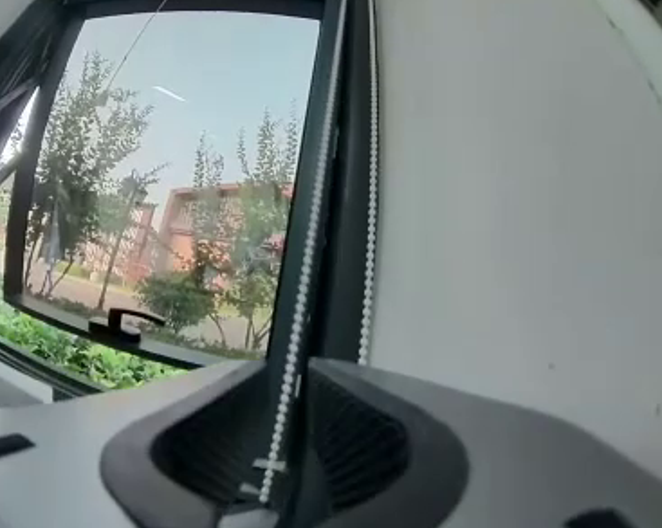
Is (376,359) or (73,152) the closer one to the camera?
(376,359)

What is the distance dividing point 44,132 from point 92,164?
19.6 cm

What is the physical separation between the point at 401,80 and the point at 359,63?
105 millimetres

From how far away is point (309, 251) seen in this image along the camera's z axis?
0.285 m

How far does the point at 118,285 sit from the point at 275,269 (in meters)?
0.321

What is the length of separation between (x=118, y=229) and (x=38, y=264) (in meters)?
0.245

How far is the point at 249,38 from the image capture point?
436mm

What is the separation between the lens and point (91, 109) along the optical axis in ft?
1.296

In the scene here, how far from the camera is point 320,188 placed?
296mm

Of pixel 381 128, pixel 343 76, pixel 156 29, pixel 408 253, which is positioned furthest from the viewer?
pixel 156 29

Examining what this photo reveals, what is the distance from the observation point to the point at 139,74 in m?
0.407

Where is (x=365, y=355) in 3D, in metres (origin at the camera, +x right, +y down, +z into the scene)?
(0.031, 0.080, 0.237)

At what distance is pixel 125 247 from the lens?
439 millimetres

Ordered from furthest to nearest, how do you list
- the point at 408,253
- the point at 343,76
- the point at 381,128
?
the point at 343,76 > the point at 381,128 > the point at 408,253

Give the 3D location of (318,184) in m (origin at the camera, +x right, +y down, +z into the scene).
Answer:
(-0.013, -0.089, 0.296)

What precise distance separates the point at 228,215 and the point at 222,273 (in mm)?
107

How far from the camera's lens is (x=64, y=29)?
12.33 inches

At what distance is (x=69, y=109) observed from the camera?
38.3 centimetres

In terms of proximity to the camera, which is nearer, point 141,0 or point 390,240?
point 390,240

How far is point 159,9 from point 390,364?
77.6cm

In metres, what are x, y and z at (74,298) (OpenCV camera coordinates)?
(-0.531, 0.092, 0.428)

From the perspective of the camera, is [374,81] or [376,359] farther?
[374,81]

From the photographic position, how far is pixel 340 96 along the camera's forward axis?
0.322 meters
